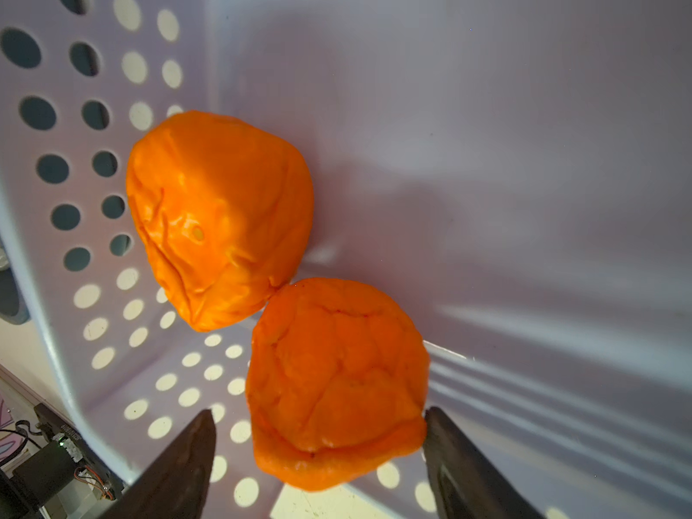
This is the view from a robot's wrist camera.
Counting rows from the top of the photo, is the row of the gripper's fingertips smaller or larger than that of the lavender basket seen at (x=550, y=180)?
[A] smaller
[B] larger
B
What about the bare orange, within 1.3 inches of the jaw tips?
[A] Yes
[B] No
A
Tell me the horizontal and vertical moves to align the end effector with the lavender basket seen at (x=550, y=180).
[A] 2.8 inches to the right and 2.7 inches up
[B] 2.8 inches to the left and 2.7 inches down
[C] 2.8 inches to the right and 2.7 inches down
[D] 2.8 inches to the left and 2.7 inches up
A
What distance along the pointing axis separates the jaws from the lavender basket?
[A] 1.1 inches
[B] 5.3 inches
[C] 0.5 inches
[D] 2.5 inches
A
